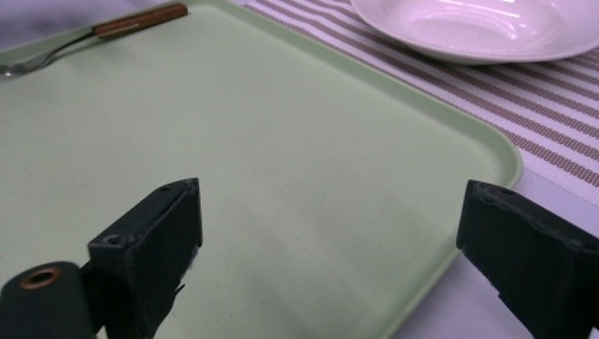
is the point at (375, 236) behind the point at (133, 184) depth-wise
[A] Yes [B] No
[B] No
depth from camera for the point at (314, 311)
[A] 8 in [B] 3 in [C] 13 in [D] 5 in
[D] 5 in
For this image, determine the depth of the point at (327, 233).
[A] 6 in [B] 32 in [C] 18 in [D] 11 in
[A] 6 in
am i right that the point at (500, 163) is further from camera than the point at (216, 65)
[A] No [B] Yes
[A] No
